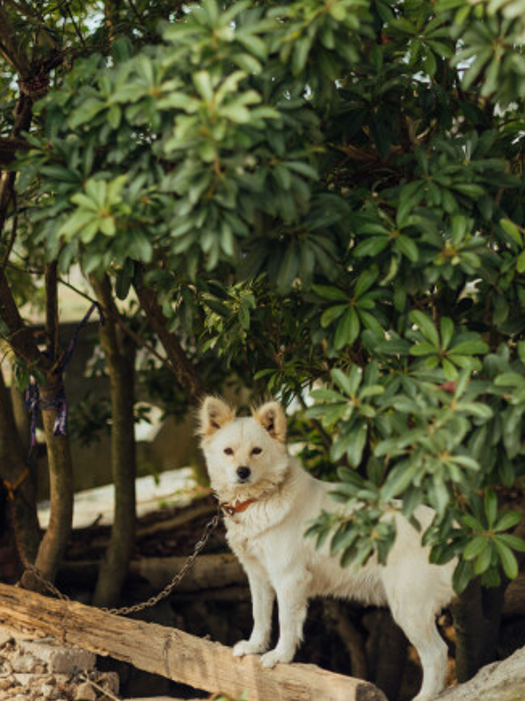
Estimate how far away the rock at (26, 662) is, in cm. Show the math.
Edges: (10, 662), (38, 662)
True span ≈ 14.6 cm
Span in the image = 38 - 10 = 28 px
Focal length ≈ 970 px
Depth = focal length * true span / span in the image = 970 * 14.6 / 28 = 505.8 cm
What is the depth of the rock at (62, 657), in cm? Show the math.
Edges: (20, 648), (95, 666)
True span ≈ 41.0 cm
Span in the image = sqrt((95 - 20)^2 + (666 - 648)^2) = 77 px
Depth = focal length * true span / span in the image = 970 * 41.0 / 77 = 516.5 cm
